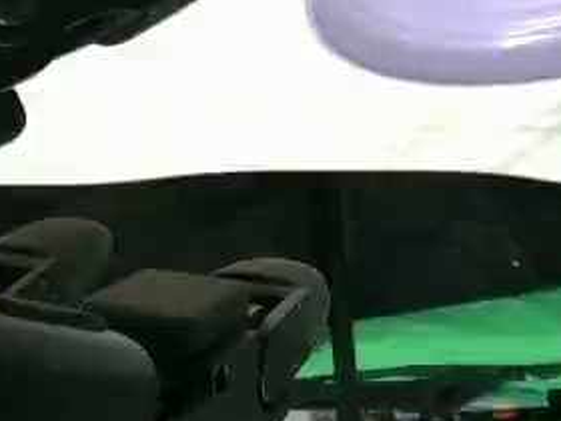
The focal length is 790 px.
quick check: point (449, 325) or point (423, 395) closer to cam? point (449, 325)
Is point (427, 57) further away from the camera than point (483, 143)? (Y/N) N
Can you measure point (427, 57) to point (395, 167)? around 9 inches
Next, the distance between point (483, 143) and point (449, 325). around 16 inches
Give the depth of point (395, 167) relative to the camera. around 23 inches
